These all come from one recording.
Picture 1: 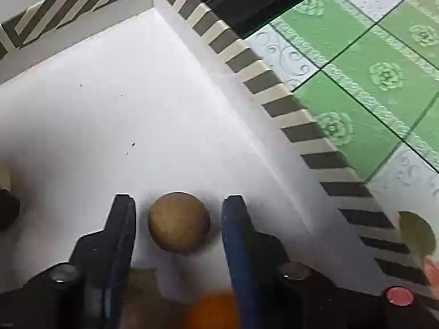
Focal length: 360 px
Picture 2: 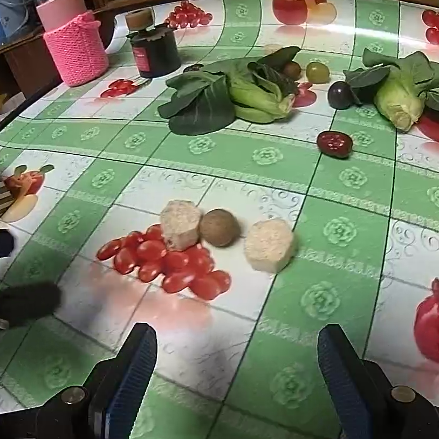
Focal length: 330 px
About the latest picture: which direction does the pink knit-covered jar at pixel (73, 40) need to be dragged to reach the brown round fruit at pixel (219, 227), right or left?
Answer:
right
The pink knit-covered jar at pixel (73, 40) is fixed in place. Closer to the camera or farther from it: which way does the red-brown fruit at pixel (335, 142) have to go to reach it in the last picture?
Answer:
farther
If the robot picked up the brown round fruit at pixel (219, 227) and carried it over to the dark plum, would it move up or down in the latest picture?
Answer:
up
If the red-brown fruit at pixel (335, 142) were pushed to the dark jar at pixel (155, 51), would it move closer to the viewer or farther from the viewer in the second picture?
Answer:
farther
